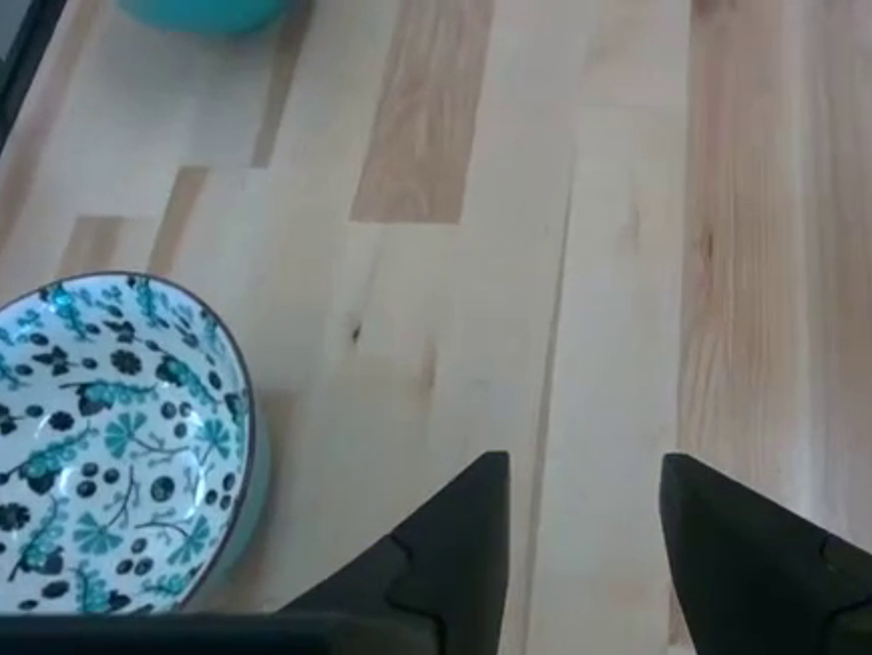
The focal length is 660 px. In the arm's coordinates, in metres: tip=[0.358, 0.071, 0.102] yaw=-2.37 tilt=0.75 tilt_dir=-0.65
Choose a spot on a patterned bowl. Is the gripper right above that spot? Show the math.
Patterned bowl: at (59, 453)
Going straight down, the gripper lands at: (602, 551)
Gap right in the picture ≈ -0.189 m
Gap up in the picture ≈ 0.032 m
Picture right, in the arm's axes = (cos(yaw), sin(yaw)) = (cos(-2.37), sin(-2.37)) = (-0.717, -0.697)
Picture up, in the arm's axes = (-sin(yaw), cos(yaw)) = (0.697, -0.717)
Move = gap right × picture right + gap up × picture up = -0.189 × (-0.717, -0.697) + 0.032 × (0.697, -0.717) = (0.158, 0.109) m
New position = tip + move = (0.358, 0.071) + (0.158, 0.109) = (0.516, 0.180) m
Distance to move = √(0.158² + 0.109²) = 0.192 m
Lined up (within 0.02 m)? 0.192 ≥ 0.02, so no
